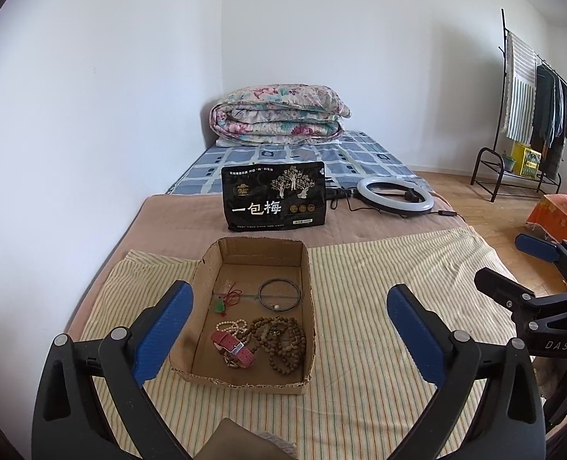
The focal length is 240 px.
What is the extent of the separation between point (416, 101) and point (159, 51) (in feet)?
5.800

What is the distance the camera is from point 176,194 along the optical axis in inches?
27.76

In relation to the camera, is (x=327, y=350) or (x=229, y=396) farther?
(x=327, y=350)

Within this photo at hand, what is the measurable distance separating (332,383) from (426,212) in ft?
1.801

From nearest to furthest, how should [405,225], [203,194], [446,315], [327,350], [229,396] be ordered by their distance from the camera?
[229,396] → [327,350] → [446,315] → [405,225] → [203,194]

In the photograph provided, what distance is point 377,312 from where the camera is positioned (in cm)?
35.7

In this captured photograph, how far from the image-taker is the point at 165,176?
30.72 inches

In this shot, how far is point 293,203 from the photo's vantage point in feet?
1.772

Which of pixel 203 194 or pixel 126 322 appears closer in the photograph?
pixel 126 322

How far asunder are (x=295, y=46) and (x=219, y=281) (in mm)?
1595

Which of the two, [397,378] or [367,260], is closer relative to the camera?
[397,378]

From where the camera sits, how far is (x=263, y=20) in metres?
1.138

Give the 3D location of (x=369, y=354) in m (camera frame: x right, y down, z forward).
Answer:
(0.124, 0.184, 0.298)

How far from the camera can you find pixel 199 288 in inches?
13.99

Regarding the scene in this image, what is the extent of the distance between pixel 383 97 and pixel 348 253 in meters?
1.544

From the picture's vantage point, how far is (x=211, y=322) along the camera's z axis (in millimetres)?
344

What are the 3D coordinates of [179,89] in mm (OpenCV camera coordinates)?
(-433, -569, 782)

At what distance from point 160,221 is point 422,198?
78.0 cm

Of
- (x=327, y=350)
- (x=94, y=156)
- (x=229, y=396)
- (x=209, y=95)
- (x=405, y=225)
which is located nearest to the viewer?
(x=229, y=396)

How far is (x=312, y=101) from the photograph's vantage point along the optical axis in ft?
3.492

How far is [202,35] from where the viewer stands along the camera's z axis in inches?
34.86

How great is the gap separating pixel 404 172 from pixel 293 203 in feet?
2.182

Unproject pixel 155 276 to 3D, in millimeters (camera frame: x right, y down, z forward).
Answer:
(-253, 94, 416)
